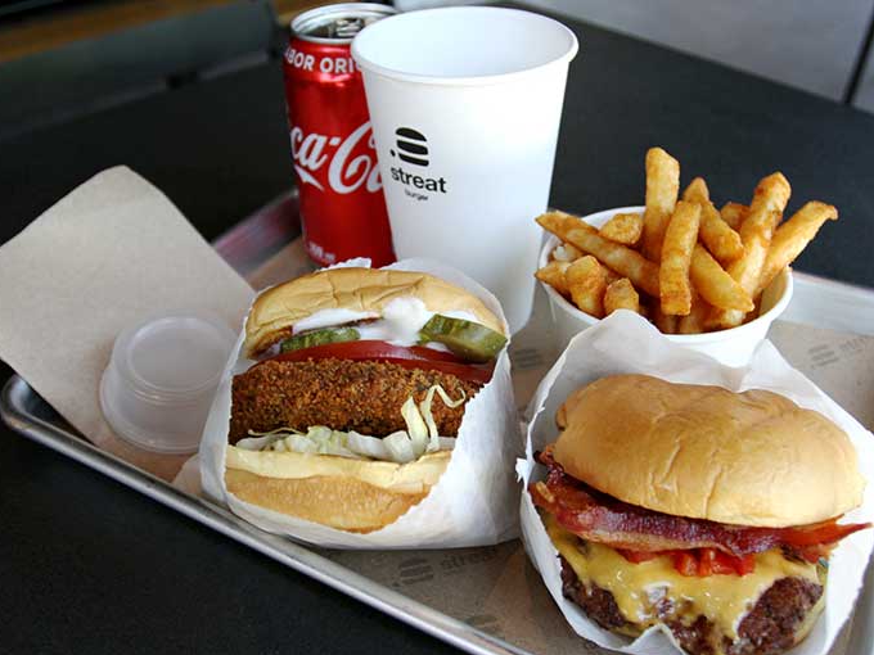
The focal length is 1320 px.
Input: Give me the depth of the melted cheese slice seen at (674, 583). Give it in meters. A rough figure will do.
Output: Maybe 0.44 m.
Input: Give me the depth of the beef patty seen at (703, 632). Give it in meters. A rough figure will do.
Output: Maybe 0.43 m.
Input: Give me the depth of the sesame-free bun seen at (708, 452). Give it in meters. A rough figure will do.
Output: Maybe 0.43 m.
Input: Give me the depth of the brown paper napkin seen at (90, 293). Give it in meters. A rough figure will do.
Output: Maybe 0.58 m.
Input: Give me the depth of the spot at pixel (477, 118). Give it in meters. A rough figure will do.
Output: Maybe 0.52 m.
Input: Give me the depth of the spot at pixel (71, 581). Give it in meters. A rough figure will do.
Output: Maybe 0.46 m.
Input: How far does the camera sit from the spot at pixel (684, 269), in meters? A rough figure will do.
Output: It's roughly 0.49 m from the lens.
